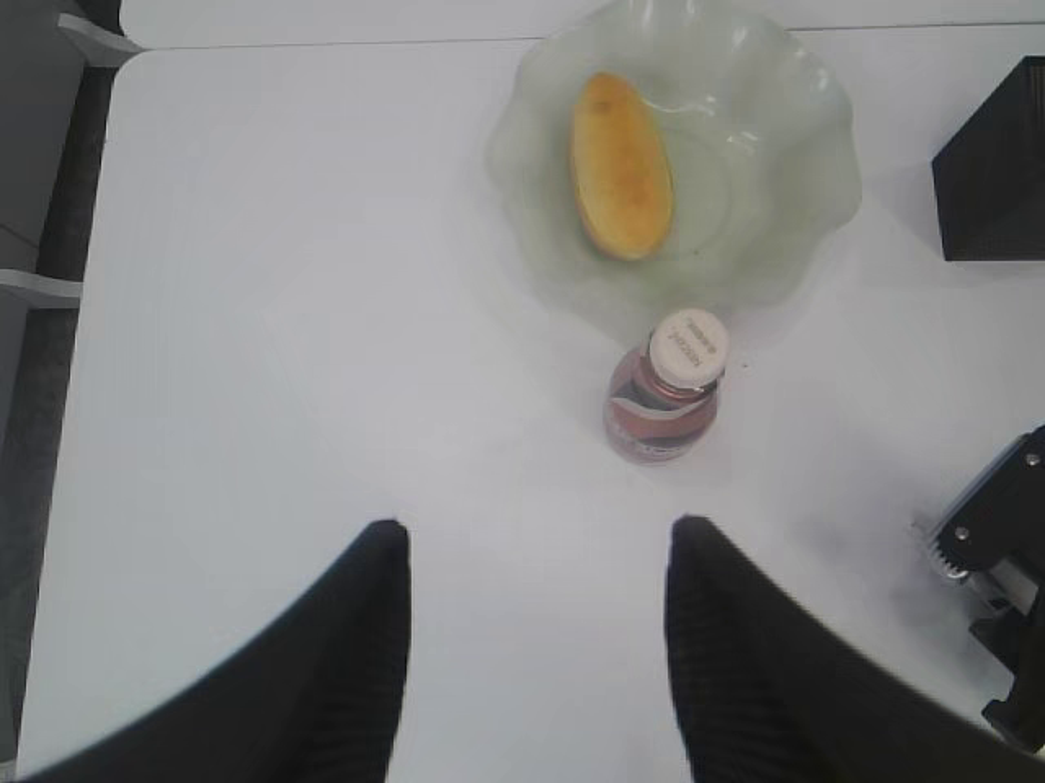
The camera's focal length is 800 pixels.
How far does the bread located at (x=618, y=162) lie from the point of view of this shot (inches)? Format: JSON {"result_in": 18.3}
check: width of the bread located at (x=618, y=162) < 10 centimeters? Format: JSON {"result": true}
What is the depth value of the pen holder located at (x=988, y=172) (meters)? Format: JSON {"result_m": 0.458}
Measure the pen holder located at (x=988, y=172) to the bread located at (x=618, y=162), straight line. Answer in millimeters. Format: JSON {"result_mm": 208}
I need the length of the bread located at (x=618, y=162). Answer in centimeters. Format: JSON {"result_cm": 11.5}
